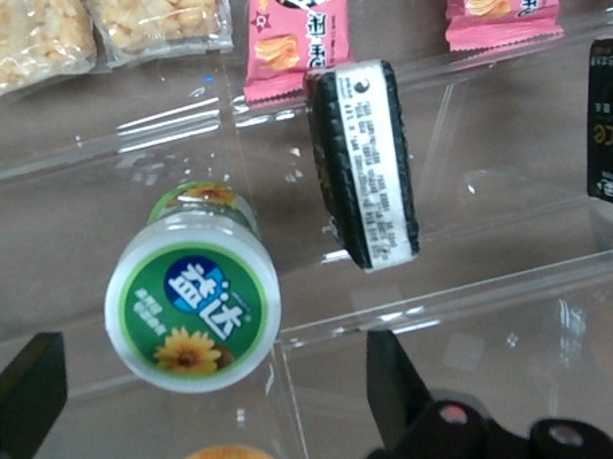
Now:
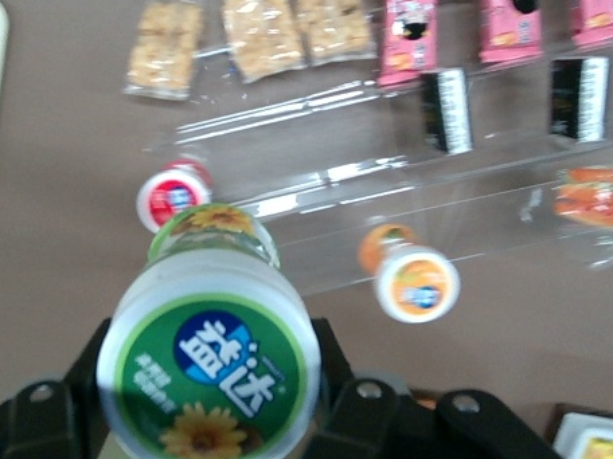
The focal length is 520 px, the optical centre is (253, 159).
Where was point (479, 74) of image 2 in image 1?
[440, 75]
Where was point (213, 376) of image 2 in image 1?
moved
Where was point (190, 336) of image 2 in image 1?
moved
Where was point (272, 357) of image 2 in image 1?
moved
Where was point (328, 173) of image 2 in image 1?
hidden
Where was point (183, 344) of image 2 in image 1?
moved
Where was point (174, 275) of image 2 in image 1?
moved
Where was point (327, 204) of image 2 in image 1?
hidden
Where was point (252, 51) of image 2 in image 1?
out of view
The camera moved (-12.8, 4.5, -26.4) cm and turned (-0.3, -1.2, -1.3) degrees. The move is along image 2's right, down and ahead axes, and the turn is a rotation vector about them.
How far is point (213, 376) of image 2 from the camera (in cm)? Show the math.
In image 1: it moved, so can't triangulate
Depth: about 12.3 cm
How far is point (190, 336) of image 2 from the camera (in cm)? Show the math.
In image 1: it moved, so can't triangulate
Depth: about 12.1 cm
